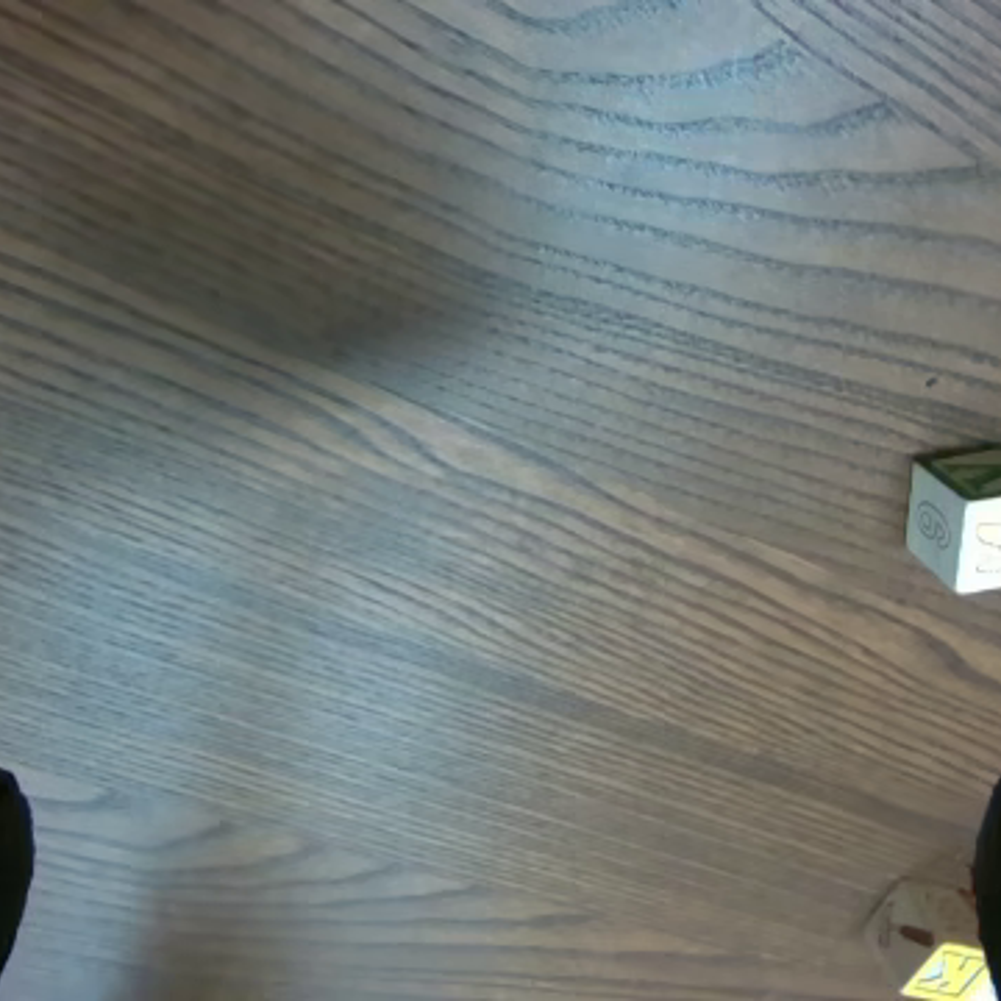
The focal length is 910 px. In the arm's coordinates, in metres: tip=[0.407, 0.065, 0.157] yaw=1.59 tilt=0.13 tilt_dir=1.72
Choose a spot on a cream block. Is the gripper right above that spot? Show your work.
Cream block: pixel (985, 521)
Where the gripper would land: (413, 371)
Offset right in the image ≈ 0.154 m
Offset up in the image ≈ -0.039 m
Image right, in the arm's axes = (cos(yaw), sin(yaw)) = (cos(1.59), sin(1.59)) = (-0.019, 1.000)
Image up, in the arm's axes = (-sin(yaw), cos(yaw)) = (-1.000, -0.019)
Move = offset right * image right + offset up * image up = 0.154 * (-0.019, 1.000) + (-0.039) * (-1.000, -0.019) = (0.036, 0.155) m
Target = tip + move = (0.407, 0.065) + (0.036, 0.155) = (0.443, 0.220) m
Length of the move = sqrt(0.036^2 + 0.155^2) = 0.159 m
Lined up (within 0.02 m)? 0.159 >= 0.02, so no
